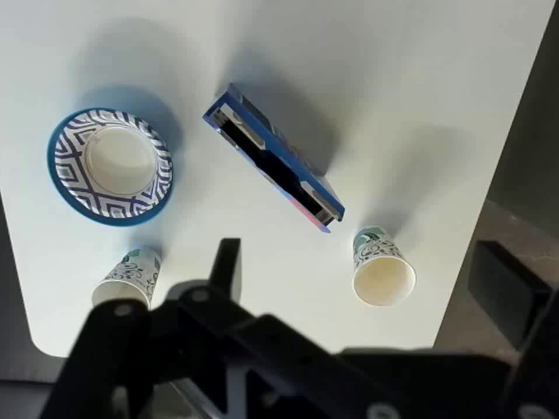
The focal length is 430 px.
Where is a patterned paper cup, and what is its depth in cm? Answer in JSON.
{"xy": [379, 256], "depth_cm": 60.8}
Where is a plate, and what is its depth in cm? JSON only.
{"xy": [121, 159], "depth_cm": 61.0}
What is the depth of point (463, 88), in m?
0.584
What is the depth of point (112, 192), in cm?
61.3
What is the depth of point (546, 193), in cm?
107.4
